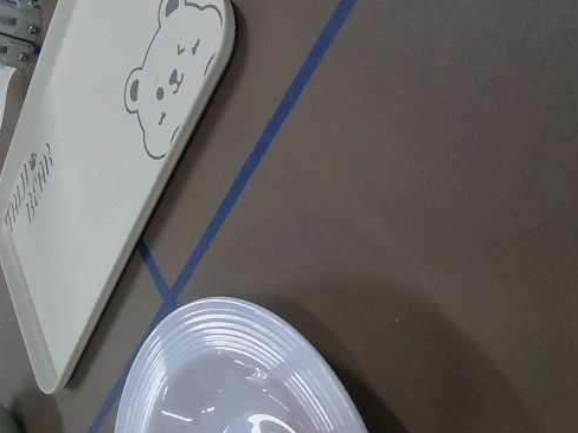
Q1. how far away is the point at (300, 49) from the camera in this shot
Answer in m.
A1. About 0.304 m

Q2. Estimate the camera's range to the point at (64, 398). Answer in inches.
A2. About 19.1 in

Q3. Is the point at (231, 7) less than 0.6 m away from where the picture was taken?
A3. Yep

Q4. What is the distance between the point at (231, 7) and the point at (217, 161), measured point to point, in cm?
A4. About 9.4 cm

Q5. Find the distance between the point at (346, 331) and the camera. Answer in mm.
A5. About 264 mm

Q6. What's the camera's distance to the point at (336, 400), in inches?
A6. About 8.7 in

